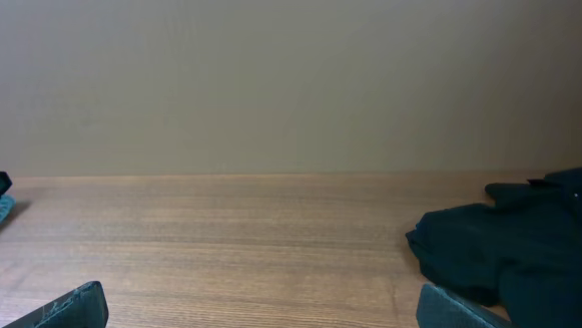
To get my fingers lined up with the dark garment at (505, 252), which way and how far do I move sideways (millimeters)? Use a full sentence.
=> The arm's lateral step to align the jaws with the dark garment at (505, 252) is 247 mm to the right.
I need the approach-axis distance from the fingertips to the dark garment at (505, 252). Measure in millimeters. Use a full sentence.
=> The forward distance from the fingertips along the gripper's pointing direction to the dark garment at (505, 252) is 207 mm.
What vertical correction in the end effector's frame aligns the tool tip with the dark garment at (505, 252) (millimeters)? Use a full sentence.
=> For the arm to point straight at the dark garment at (505, 252), its up/down shift in gripper coordinates is 139 mm down.
